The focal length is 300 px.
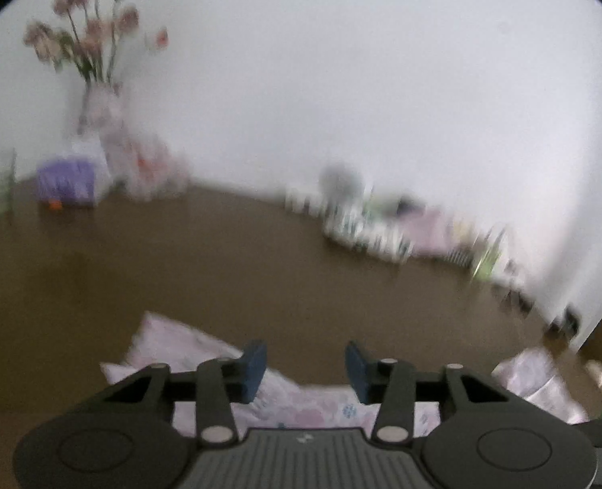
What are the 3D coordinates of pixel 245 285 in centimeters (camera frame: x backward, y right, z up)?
(-34.8, -6.6, -4.7)

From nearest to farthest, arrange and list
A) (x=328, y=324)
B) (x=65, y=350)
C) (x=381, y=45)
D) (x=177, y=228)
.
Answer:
(x=65, y=350) → (x=328, y=324) → (x=177, y=228) → (x=381, y=45)

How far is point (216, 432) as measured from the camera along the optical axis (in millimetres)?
56

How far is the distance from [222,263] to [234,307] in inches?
3.53

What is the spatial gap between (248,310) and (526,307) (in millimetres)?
641

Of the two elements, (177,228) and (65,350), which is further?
(177,228)

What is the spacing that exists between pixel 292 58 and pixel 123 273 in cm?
59.4

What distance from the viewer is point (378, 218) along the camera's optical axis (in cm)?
54.2

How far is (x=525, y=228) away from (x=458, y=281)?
1.373 ft

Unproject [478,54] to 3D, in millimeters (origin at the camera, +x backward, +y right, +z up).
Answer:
(-552, 448, 506)

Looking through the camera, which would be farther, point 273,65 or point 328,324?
point 273,65

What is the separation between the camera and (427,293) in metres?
0.46

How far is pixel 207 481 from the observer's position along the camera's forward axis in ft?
0.13

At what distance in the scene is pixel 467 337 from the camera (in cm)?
36.3

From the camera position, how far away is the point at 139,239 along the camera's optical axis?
0.37 metres

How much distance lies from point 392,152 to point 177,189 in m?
0.50

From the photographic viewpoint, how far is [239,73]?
628mm

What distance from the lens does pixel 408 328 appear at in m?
0.35

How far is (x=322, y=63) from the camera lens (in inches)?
24.10

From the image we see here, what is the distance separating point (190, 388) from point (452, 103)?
0.79 metres

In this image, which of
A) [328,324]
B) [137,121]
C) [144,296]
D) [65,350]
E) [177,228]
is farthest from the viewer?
[137,121]

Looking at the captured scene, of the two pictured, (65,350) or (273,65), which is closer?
(65,350)

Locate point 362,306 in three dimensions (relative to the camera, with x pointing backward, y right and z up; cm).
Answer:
(-37.2, 7.8, -7.8)
